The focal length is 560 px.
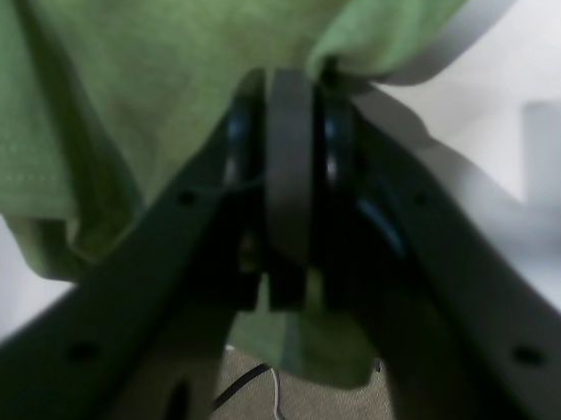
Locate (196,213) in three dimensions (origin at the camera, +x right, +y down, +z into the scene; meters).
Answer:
(-0.012, 0.000, 0.082)

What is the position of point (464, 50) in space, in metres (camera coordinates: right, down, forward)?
(0.033, -0.029, 0.096)

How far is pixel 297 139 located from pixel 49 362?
5.0cm

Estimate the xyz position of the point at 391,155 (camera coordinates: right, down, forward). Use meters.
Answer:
(0.019, -0.009, 0.092)

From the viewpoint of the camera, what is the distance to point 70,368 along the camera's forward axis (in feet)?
0.188

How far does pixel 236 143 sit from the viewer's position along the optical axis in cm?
9.5

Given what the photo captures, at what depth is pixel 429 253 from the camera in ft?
0.234

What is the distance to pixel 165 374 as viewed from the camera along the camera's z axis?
0.068 meters

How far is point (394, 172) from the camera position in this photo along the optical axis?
8.8cm

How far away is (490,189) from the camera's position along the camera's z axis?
0.105 m

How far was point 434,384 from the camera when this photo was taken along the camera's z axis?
70 millimetres

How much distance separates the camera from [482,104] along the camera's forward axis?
0.326 feet

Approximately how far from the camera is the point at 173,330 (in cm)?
6.8

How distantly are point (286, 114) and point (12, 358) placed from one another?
0.054m
